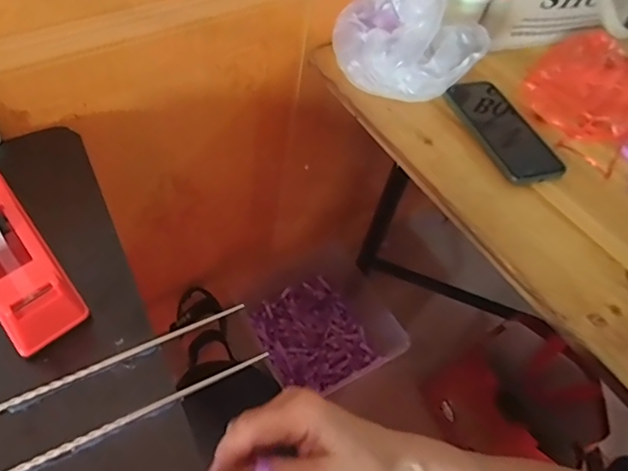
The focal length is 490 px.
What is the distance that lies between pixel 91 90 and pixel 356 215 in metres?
0.727

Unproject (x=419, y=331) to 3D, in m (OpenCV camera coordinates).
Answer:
(0.237, 0.218, 1.216)

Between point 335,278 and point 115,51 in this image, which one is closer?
point 115,51

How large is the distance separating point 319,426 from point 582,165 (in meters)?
0.465

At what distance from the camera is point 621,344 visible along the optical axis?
0.510 meters

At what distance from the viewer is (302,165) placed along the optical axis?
3.116 feet

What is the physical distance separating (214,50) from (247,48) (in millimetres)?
46

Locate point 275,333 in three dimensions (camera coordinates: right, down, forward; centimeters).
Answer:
(-9.6, 22.9, 119.7)

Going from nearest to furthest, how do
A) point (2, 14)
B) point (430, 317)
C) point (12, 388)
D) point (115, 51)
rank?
point (12, 388) < point (2, 14) < point (115, 51) < point (430, 317)

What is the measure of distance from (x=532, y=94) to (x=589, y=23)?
0.486 feet

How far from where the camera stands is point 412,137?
2.063 ft

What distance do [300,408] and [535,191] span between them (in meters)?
0.398

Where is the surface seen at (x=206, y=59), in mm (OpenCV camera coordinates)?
(-140, -230, 613)

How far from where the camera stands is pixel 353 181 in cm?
112.8

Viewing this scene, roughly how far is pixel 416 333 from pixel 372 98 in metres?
0.703

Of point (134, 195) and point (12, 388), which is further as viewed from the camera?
point (134, 195)

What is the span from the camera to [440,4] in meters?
0.618

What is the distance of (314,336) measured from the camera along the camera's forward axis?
1.210 m

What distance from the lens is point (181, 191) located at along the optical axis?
0.801 metres

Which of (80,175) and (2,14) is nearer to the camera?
(2,14)

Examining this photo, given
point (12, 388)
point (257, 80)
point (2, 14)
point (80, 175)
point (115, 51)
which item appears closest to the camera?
point (12, 388)

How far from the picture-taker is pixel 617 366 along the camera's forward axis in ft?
1.629

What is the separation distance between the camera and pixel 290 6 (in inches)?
24.48
